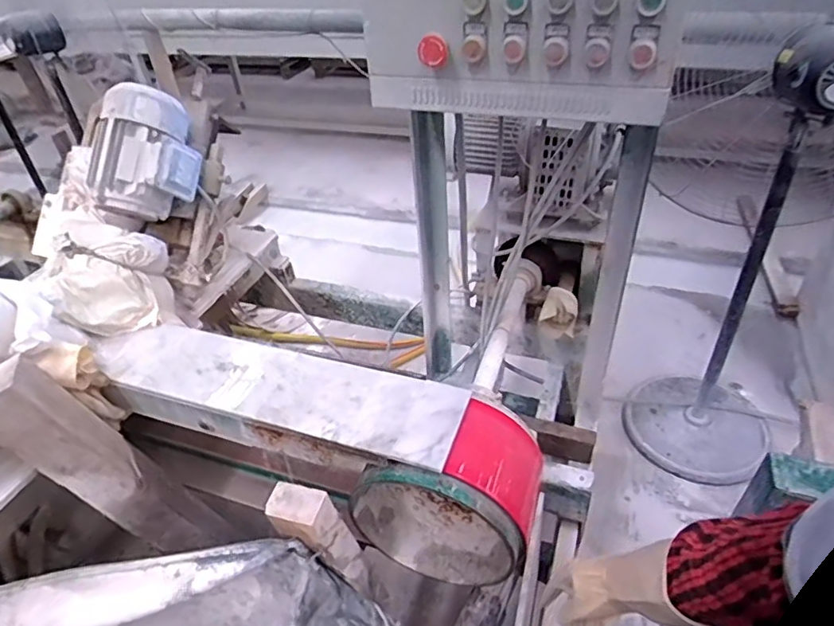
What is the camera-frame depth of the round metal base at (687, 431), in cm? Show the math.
Opposite edges: (623, 402), (764, 456)
True span parallel to the image plane ≈ 45.9 cm
Span in pixels = √((764 − 623)² + (456 − 402)²) = 151 px
Focal length ≈ 550 px
Distance from the camera = focal length × true span ÷ span in pixels = 550 × 45.9 ÷ 151 = 167.2 cm
